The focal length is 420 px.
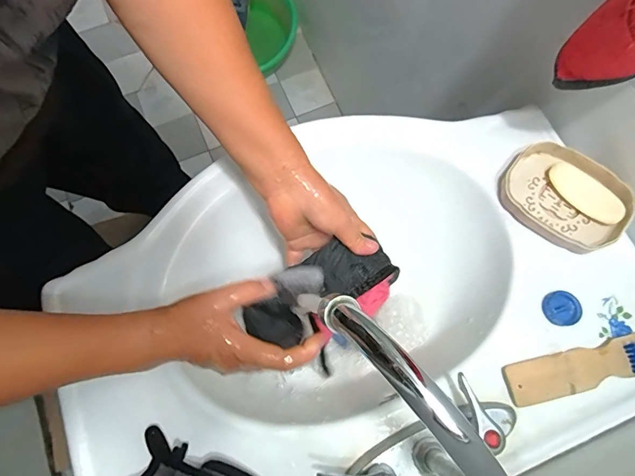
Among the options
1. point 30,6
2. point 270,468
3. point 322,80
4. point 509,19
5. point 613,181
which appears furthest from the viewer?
point 322,80

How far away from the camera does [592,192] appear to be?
47.1 cm

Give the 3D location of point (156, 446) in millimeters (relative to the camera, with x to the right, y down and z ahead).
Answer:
(-152, 197, 403)

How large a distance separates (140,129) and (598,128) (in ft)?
2.36

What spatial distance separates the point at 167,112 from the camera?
4.633ft

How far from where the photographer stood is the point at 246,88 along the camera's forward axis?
357mm

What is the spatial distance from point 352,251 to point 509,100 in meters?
0.35

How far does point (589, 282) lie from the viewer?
45.6 centimetres

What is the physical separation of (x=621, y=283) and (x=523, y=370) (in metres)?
0.15

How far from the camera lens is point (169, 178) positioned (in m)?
0.97

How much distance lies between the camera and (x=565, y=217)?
18.52 inches

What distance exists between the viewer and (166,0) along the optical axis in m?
0.32

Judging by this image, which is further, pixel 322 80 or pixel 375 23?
pixel 322 80

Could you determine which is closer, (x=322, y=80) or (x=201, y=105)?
(x=201, y=105)

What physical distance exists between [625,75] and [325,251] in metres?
0.30

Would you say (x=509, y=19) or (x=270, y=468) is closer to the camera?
(x=270, y=468)

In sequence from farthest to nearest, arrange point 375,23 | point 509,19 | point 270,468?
point 375,23 → point 509,19 → point 270,468

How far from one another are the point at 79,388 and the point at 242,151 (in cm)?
27.4

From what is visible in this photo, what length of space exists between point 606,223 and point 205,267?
1.489 feet

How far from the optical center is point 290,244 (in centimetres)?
45.5

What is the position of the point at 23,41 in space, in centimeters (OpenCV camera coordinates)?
(-17.0, -11.4, 24.9)

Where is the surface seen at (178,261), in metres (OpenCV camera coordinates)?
(-0.154, 0.026, 0.473)

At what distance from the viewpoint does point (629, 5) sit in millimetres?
293
